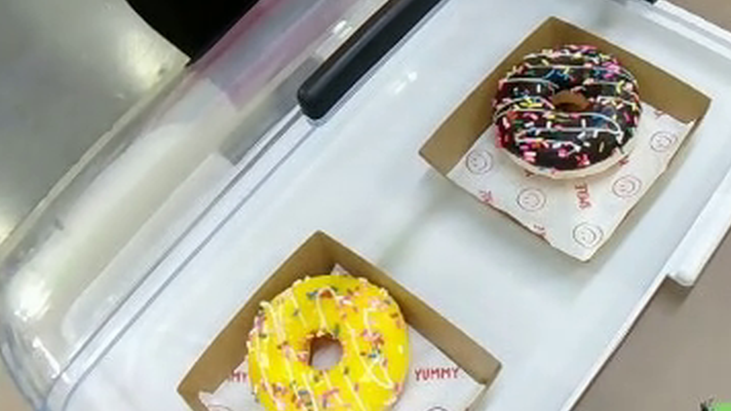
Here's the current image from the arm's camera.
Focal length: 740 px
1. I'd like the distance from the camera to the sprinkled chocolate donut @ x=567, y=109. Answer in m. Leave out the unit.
0.45
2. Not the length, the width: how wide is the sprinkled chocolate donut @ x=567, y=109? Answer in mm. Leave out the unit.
91
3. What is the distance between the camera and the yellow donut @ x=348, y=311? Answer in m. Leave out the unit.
0.41
